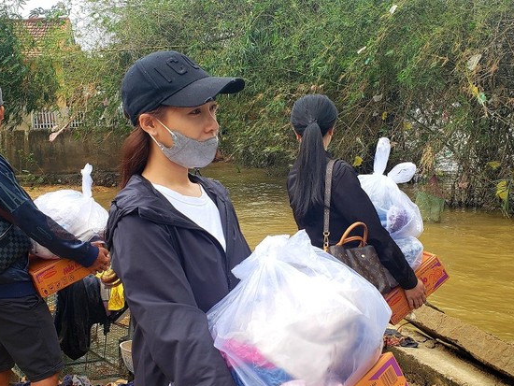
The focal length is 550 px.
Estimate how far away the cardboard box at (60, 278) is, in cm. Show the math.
Edges: (29, 273), (93, 273)
Physical size ≈ 32.9 cm
Size in the image = 93 − 29 = 64 px
Depth = focal length × physical size / size in the image = 550 × 32.9 / 64 = 282.7 cm
